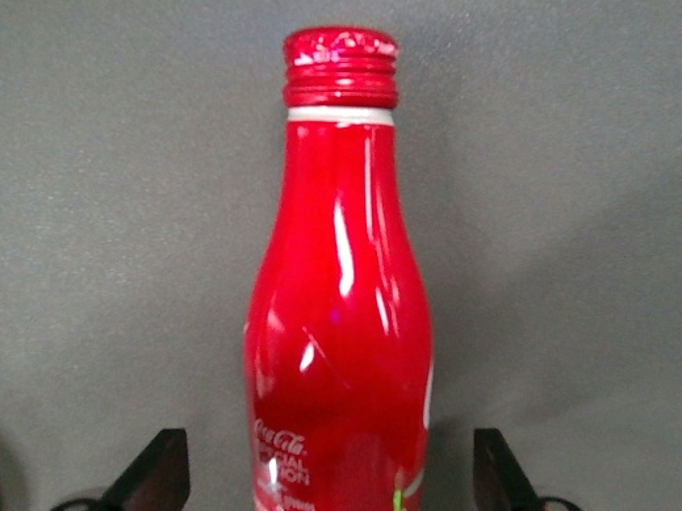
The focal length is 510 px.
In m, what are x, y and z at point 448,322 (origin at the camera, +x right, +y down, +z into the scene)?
(0.035, 0.022, 0.161)

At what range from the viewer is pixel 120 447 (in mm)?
175

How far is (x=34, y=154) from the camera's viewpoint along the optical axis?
0.520 feet

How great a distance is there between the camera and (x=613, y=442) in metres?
0.17

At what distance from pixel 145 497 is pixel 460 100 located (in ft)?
0.44

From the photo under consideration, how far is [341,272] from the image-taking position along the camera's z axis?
11.2 cm

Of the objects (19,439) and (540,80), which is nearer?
(540,80)

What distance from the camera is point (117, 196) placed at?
15.9cm

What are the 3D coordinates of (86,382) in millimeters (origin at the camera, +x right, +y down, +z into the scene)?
(-86, 43, 172)

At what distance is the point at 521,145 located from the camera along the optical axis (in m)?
0.15

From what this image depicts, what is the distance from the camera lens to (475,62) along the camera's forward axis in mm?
146

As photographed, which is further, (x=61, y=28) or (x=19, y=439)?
(x=19, y=439)

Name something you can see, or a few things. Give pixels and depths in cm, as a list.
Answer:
- coke bottle [337, 318]: 11.1 cm

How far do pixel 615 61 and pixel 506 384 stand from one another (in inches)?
4.08

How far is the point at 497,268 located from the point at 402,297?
0.172 feet

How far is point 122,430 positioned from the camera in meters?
0.17
